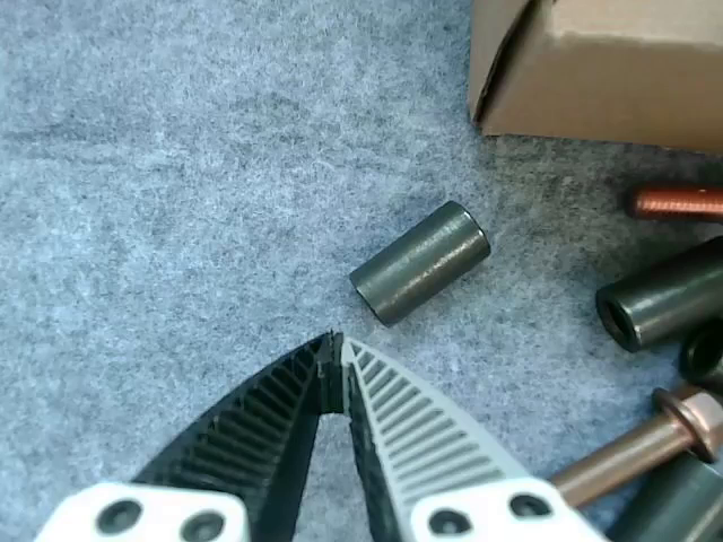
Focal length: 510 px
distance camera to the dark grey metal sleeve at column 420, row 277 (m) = 0.12
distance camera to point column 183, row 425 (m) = 0.14
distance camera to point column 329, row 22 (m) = 0.14
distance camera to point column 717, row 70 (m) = 0.08
